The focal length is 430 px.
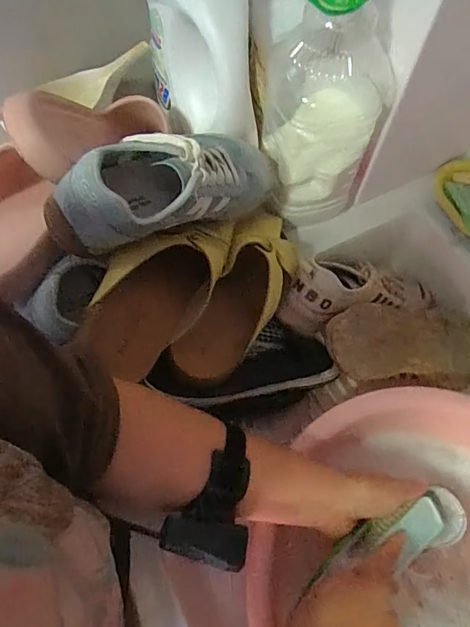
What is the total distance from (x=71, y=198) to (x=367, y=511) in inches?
15.37

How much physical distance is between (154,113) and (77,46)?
0.188 metres

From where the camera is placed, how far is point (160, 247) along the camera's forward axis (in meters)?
0.402

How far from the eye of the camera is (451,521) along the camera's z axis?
45.8 cm

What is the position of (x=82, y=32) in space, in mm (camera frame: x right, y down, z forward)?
(-190, -351, 530)

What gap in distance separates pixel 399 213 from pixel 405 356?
0.231 metres

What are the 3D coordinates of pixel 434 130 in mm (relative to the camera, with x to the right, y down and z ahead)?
(291, -267, 625)

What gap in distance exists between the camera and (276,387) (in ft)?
1.548

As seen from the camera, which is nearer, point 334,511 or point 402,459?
point 334,511

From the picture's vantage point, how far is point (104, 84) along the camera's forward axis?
0.542 m

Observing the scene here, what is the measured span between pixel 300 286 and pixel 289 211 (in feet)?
0.338

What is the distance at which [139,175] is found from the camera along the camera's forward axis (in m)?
0.400

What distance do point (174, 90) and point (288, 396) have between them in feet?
1.281

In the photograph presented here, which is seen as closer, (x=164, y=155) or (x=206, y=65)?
(x=164, y=155)

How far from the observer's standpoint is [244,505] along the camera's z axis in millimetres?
368

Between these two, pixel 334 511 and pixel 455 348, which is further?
pixel 455 348

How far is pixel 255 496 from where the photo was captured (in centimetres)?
37.2

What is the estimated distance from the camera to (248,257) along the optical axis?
52.7 cm

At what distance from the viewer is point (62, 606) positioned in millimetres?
205

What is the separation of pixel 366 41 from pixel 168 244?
0.279m

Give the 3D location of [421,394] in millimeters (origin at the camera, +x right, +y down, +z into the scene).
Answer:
(208, 91, 480)

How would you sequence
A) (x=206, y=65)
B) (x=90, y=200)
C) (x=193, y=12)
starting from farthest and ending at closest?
1. (x=206, y=65)
2. (x=193, y=12)
3. (x=90, y=200)

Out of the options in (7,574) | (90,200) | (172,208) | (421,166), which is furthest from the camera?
(421,166)
